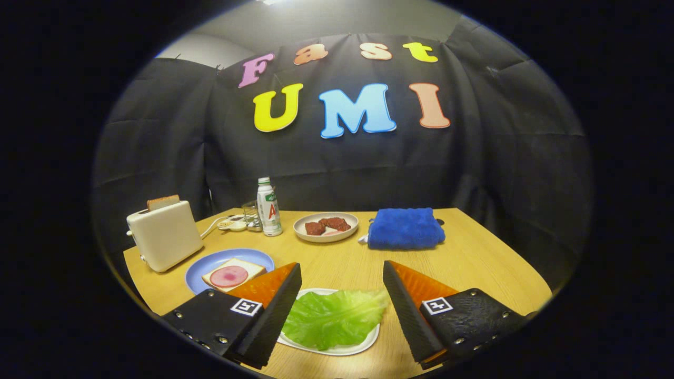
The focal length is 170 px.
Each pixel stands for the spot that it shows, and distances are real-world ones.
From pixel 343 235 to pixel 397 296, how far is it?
32.9 centimetres

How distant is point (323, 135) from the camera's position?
0.644 m

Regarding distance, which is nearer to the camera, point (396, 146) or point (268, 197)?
point (268, 197)

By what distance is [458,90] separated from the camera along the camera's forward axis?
42.2 cm

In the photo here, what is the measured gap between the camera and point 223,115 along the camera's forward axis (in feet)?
2.297

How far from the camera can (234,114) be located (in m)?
0.690

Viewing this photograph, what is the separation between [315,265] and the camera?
0.307 m

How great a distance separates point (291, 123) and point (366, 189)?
0.454 meters

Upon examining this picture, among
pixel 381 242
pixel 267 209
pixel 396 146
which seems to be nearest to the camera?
pixel 381 242

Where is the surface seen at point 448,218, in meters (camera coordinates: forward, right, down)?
(0.493, 0.367, 0.102)

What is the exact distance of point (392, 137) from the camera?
589 mm

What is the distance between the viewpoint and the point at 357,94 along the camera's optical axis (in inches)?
22.01

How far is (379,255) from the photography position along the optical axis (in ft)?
1.086

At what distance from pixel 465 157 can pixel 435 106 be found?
268 millimetres

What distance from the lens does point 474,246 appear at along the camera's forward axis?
0.284 meters

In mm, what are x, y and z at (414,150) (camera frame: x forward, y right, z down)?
(586, 274, -185)

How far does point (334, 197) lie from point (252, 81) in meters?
0.824

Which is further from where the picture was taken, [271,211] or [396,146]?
[396,146]

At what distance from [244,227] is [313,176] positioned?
1.174 feet

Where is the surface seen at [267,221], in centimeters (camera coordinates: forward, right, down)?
(44.2, -20.9, 9.3)

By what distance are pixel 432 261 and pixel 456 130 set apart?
58.0 cm

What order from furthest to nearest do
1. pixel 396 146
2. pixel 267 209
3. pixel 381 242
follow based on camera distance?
pixel 396 146
pixel 267 209
pixel 381 242

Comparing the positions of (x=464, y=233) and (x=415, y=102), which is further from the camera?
(x=415, y=102)
